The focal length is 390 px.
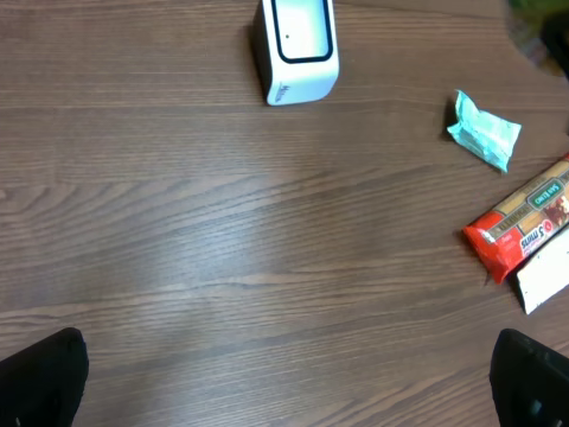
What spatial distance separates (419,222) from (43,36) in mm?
518

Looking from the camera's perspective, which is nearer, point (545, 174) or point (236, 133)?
point (236, 133)

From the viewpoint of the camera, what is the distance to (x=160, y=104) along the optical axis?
45.8 centimetres

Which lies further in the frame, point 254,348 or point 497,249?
point 497,249

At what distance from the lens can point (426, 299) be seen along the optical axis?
0.513 meters

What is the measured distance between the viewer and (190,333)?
0.416m

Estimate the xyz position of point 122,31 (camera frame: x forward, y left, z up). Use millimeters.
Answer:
(462, 196, 220)

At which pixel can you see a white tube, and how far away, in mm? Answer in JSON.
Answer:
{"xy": [566, 256], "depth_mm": 562}

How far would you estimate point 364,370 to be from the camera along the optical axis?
18.38 inches

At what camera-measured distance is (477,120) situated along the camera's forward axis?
568mm

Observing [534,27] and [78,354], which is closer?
[78,354]

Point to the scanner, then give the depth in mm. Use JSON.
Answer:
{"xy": [299, 50], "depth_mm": 450}

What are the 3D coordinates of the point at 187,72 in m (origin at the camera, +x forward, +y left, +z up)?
(0.476, 0.120, 0.174)

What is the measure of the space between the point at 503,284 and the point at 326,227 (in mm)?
286

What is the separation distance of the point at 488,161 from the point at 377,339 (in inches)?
12.98

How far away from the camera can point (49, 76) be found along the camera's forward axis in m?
0.426

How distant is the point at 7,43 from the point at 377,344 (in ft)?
1.811

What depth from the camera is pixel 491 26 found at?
26.04 inches

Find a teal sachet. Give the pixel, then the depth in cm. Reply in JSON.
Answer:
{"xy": [484, 128], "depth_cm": 57.1}

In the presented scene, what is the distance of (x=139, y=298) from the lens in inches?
16.07
